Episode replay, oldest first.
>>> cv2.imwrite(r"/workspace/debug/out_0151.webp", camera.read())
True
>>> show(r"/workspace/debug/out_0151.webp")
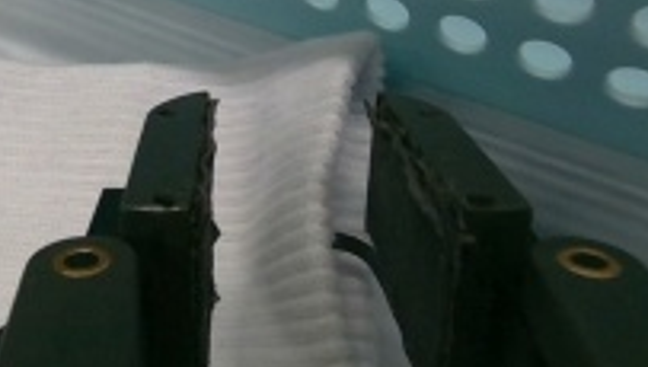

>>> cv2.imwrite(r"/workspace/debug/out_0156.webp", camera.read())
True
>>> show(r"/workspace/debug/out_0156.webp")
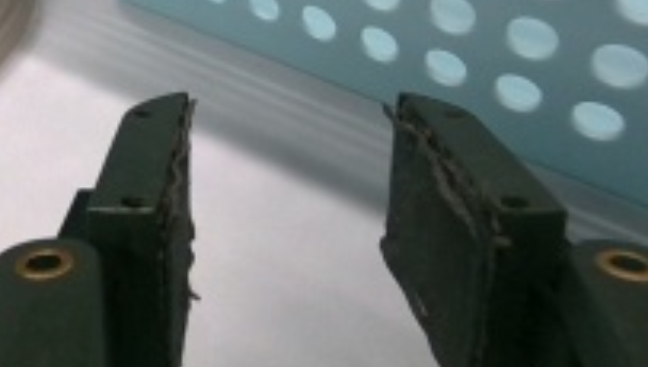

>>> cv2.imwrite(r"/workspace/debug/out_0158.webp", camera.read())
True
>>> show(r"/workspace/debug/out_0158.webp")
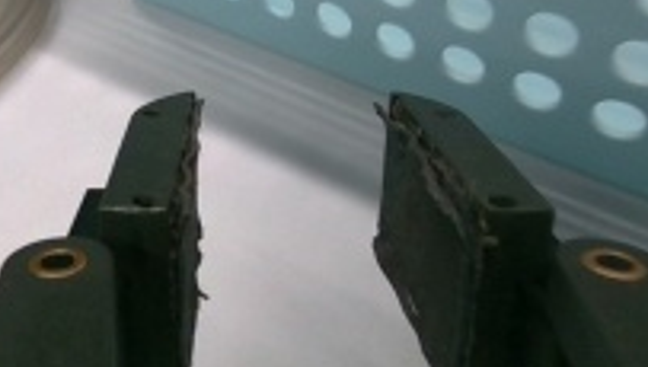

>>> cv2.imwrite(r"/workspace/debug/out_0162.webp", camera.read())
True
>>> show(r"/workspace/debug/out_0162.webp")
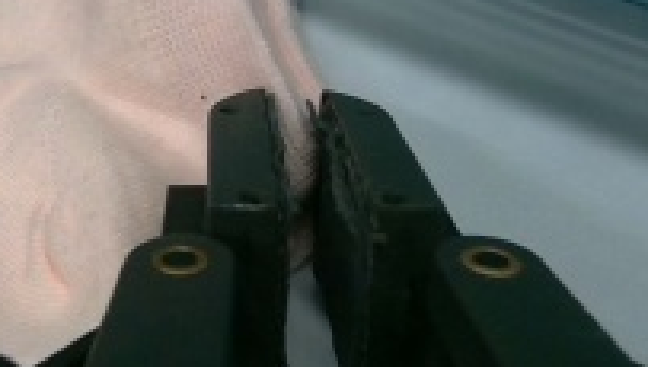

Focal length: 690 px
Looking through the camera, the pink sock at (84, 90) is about 10.5 cm away.
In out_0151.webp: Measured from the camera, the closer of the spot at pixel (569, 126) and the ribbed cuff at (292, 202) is the ribbed cuff at (292, 202).
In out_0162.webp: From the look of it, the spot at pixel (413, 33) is 13.0 cm from the camera.
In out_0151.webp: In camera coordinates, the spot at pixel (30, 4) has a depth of 17.5 cm.
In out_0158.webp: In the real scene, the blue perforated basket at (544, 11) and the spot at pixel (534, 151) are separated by 3.9 cm, point to point.
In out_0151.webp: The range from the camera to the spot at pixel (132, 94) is 14.4 cm.
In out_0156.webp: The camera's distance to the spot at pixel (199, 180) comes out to 16.0 cm.
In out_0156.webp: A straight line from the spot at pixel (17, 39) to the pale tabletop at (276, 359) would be 11.9 cm long.
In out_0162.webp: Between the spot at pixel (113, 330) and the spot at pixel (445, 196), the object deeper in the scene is the spot at pixel (445, 196).
